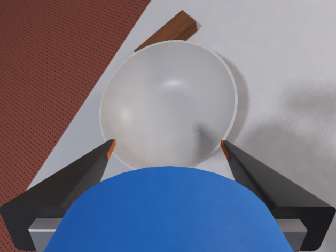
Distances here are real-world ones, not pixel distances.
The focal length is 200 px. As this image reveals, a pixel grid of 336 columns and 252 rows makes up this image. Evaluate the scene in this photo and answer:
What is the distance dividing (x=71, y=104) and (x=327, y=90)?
149.9 centimetres

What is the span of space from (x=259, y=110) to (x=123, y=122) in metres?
0.188

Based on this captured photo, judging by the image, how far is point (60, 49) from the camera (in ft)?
5.417

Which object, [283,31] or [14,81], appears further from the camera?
[14,81]

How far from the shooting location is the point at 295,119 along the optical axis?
10.02 inches

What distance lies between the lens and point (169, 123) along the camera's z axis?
0.297 m

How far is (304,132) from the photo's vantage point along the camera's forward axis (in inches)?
9.76

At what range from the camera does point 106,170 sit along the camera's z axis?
0.309 m

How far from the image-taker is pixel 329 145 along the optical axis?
0.237m

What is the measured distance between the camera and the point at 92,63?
151.0 cm

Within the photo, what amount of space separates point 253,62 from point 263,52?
1.9cm

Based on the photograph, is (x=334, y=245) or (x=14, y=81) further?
(x=14, y=81)

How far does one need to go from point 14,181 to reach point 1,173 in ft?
0.462

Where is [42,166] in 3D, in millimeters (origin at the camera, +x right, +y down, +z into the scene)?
(-211, 68, 345)

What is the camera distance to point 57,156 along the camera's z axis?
34.2cm

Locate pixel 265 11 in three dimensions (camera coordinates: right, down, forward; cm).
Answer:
(14.8, -17.2, 30.7)
